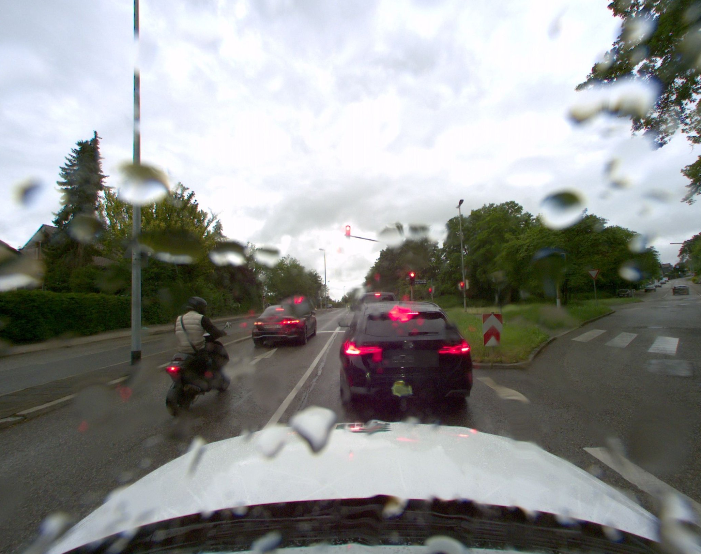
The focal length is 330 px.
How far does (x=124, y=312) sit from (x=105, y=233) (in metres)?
8.21

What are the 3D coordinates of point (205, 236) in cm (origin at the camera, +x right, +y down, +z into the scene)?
(-1348, -366, 3172)

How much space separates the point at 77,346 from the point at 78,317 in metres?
3.78

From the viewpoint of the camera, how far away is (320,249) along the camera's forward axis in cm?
5672

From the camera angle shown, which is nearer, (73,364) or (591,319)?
(73,364)

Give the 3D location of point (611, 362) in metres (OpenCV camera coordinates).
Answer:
(5.71, 1.84, 6.95)

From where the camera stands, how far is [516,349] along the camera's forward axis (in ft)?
24.6

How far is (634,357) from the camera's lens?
737 centimetres

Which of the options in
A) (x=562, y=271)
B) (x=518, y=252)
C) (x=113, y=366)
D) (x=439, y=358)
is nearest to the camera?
(x=439, y=358)

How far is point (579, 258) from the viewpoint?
20.0 meters

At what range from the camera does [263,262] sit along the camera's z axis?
7265 centimetres

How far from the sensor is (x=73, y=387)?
19.3 feet

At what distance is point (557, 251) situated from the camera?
16.9 meters

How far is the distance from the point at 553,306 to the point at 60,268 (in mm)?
33989

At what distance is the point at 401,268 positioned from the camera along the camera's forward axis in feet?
209

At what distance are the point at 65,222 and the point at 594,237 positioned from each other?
36.7 m

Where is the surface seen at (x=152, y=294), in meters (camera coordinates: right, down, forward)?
(-13.93, 1.25, 23.80)

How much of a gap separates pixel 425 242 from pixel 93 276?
48099 millimetres

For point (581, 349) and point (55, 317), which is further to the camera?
point (55, 317)

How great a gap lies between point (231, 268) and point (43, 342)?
23600 mm

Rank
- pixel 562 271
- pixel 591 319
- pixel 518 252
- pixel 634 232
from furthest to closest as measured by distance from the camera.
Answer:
pixel 634 232 > pixel 518 252 > pixel 562 271 > pixel 591 319

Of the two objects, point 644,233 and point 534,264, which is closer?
point 534,264

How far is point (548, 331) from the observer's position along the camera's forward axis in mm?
12186
